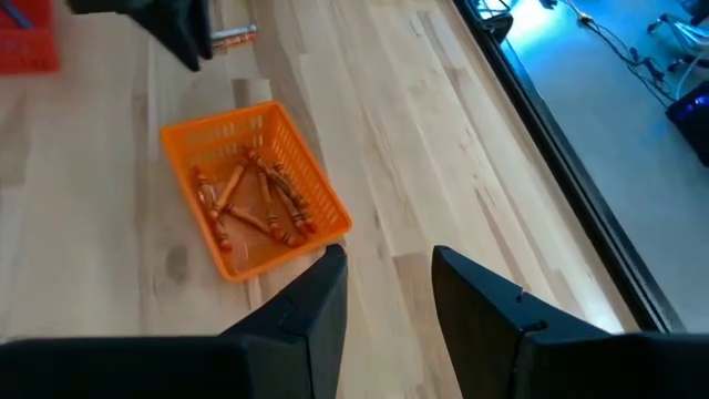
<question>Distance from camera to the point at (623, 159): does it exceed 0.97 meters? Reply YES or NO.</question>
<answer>YES.</answer>
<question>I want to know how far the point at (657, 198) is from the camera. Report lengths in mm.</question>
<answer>1968 millimeters.</answer>
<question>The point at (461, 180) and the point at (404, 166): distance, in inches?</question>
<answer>3.0 inches.</answer>
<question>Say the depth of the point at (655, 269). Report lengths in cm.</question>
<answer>170.1 centimeters.</answer>
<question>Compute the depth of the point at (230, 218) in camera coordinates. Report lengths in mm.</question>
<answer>338 millimeters.</answer>
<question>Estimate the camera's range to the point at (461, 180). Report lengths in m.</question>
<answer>0.447 meters.</answer>
